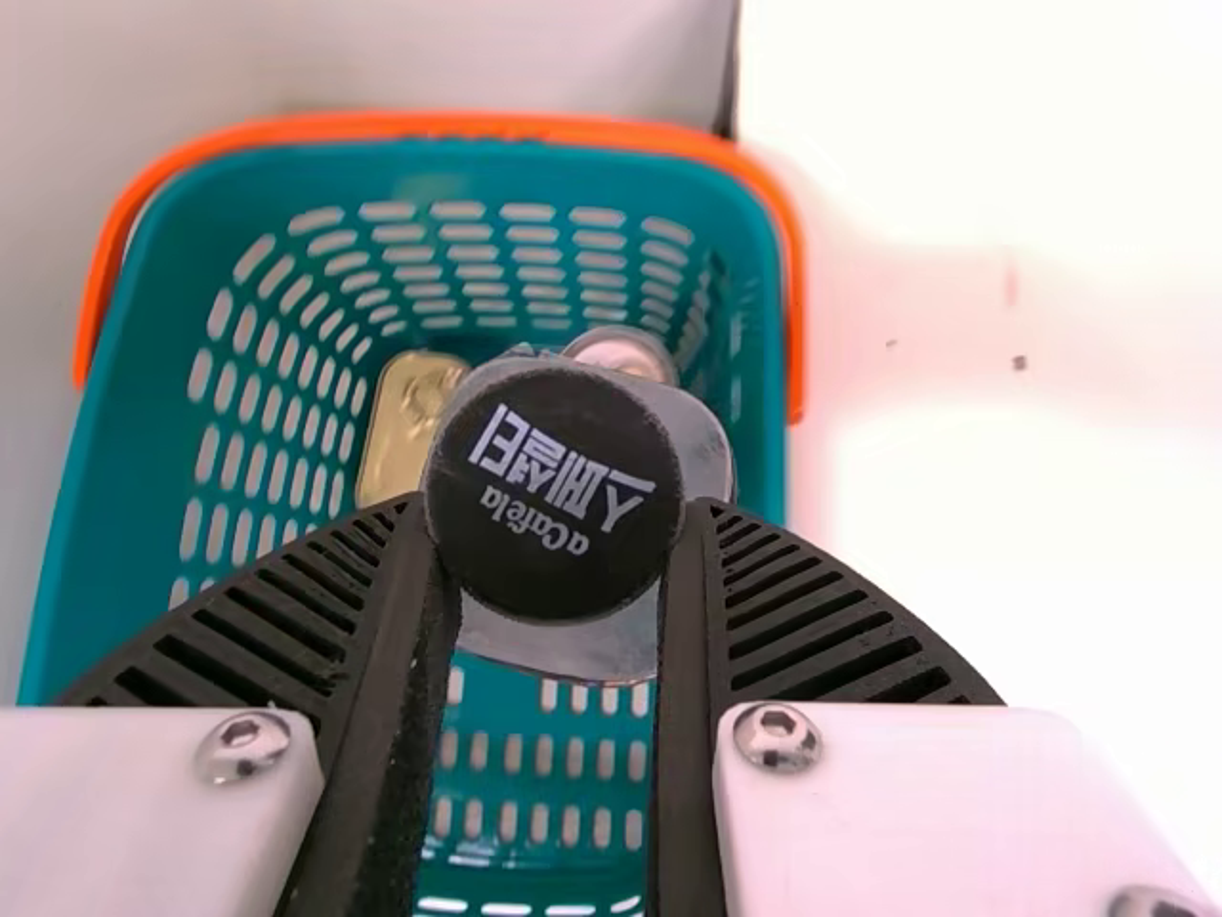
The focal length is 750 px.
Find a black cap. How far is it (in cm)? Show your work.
Pixel: (554, 486)
Opposite edges: (433, 540), (673, 451)
Apparent span = √((673 − 433)² + (540 − 451)²) = 256 px
Real span ≈ 3.7 cm
Distance from the camera = focal length × real span ÷ apparent span = 750 × 3.7 ÷ 256 = 10.8 cm
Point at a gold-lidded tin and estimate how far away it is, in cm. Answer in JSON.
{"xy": [417, 383], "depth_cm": 43.2}
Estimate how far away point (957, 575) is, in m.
0.312
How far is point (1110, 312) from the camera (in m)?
0.334
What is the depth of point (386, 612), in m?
0.094
